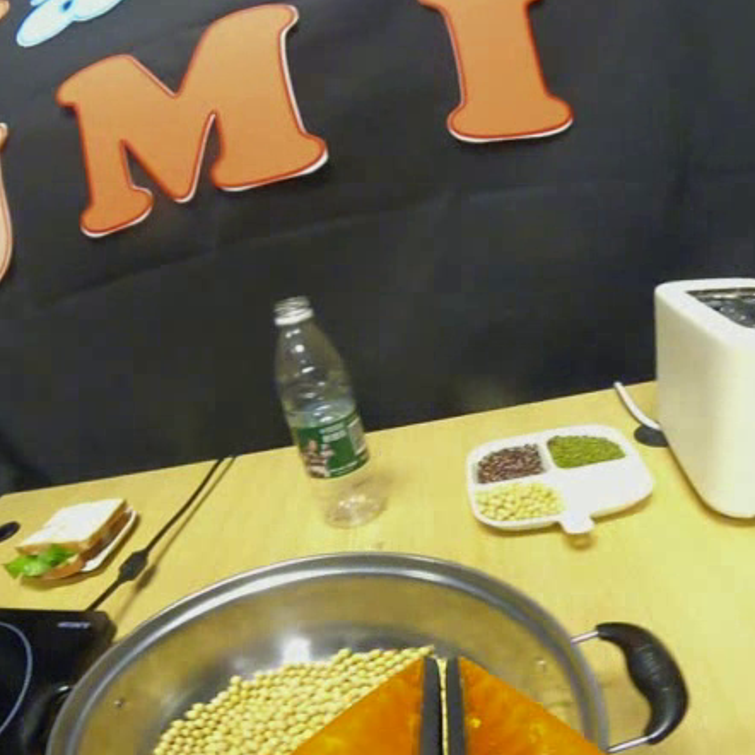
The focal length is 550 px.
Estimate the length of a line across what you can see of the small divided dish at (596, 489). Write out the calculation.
Real size ≈ 16.0 cm
Edge pixels: (465, 479), (651, 479)
Size in pixels = 651 − 465 = 186 px
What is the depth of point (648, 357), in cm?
72.4
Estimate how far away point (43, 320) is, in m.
0.63
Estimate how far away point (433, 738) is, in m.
0.10
